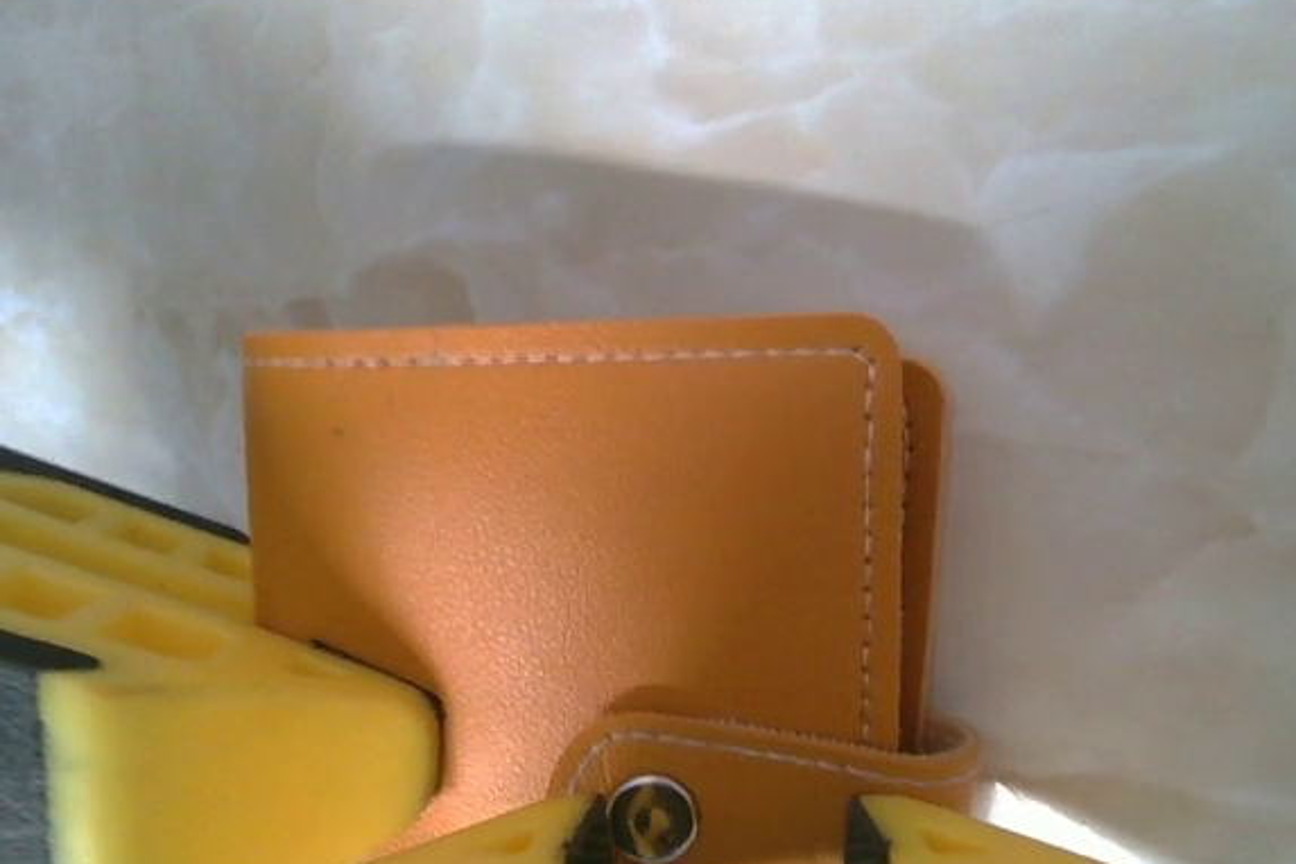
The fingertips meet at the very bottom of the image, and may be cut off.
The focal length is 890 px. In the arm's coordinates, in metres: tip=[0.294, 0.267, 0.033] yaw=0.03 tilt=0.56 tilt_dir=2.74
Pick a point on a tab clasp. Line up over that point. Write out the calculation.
Tab clasp: at (770, 776)
Where the gripper would land: (730, 838)
Offset right in the picture ≈ 0.003 m
Offset up in the picture ≈ 0.008 m
Picture right, in the arm's axes = (cos(yaw), sin(yaw)) = (cos(0.03), sin(0.03)) = (1.000, 0.030)
Picture up, in the arm's axes = (-sin(yaw), cos(yaw)) = (-0.030, 1.000)
Move = offset right · picture right + offset up · picture up = 0.003 · (1.000, 0.030) + 0.008 · (-0.030, 1.000) = (0.003, 0.008) m
Target = tip + move = (0.294, 0.267) + (0.003, 0.008) = (0.297, 0.275) m
Distance to move = √(0.003² + 0.008²) = 0.009 m
Lined up before the move (within 0.02 m)? 0.009 < 0.02, so yes
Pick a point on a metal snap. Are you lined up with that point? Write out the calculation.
Metal snap: at (652, 817)
Where the gripper would land: (730, 838)
Offset right in the picture ≈ -0.008 m
Offset up in the picture ≈ 0.002 m
Picture right, in the arm's axes = (cos(yaw), sin(yaw)) = (cos(0.03), sin(0.03)) = (1.000, 0.030)
Picture up, in the arm's axes = (-sin(yaw), cos(yaw)) = (-0.030, 1.000)
Move = offset right · picture right + offset up · picture up = -0.008 · (1.000, 0.030) + 0.002 · (-0.030, 1.000) = (-0.008, 0.002) m
Target = tip + move = (0.294, 0.267) + (-0.008, 0.002) = (0.286, 0.269) m
Distance to move = √((-0.008)² + 0.002²) = 0.008 m
Lined up (within 0.02 m)? 0.008 < 0.02, so yes
